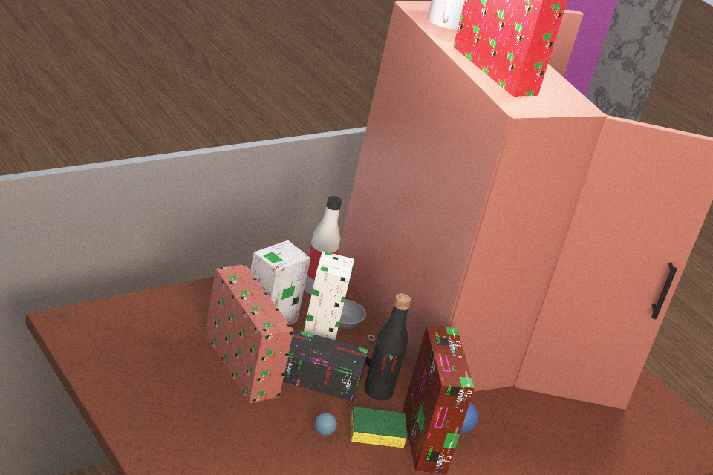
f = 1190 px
Checking: how far is the mug at pixel (445,12) from my camera right now in meters?
Answer:
About 2.30 m
Are the camera and the spot at (410,338) more than 1 m apart? Yes or no?
Answer:
Yes
Guess how far the sponge at pixel (378,427) is from the lens. Answer in meters.
Answer:
About 2.25 m
Is the ball at pixel (325,424) in excess of 4.1 m from the lens? Yes or no?
Answer:
No
Tell me the distance between the camera and the box at pixel (437,399). Answer in meters.
Answer:
About 2.12 m
Estimate depth: the spot at (500,334). Answer in meters.
Answer:
About 2.38 m
Estimate the camera's range to the spot at (651,231). Answer in meters.
Answer:
About 2.26 m
